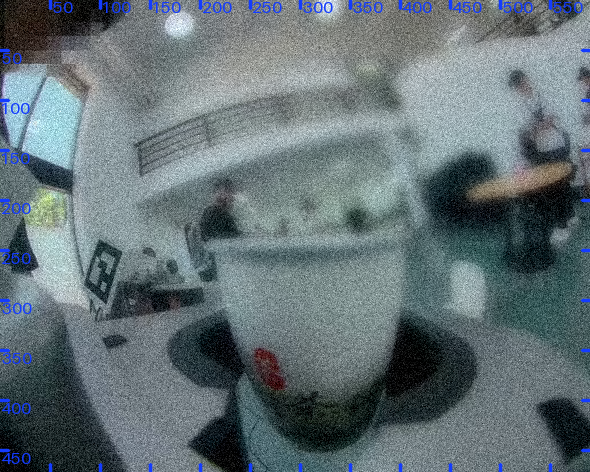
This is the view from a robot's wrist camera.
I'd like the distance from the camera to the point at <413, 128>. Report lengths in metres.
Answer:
~3.09 metres.
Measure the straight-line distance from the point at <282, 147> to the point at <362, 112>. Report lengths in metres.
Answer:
~1.96 metres.
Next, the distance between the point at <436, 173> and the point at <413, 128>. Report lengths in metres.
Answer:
~1.72 metres.
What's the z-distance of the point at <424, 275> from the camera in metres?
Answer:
~1.54 metres.
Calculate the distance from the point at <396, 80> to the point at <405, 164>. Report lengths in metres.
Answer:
~2.24 metres.
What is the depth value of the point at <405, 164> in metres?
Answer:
~2.97 metres.
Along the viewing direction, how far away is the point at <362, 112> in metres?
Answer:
~2.87 metres.
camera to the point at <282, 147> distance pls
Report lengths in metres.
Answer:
~2.72 metres.
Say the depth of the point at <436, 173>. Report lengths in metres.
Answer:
~2.36 metres.
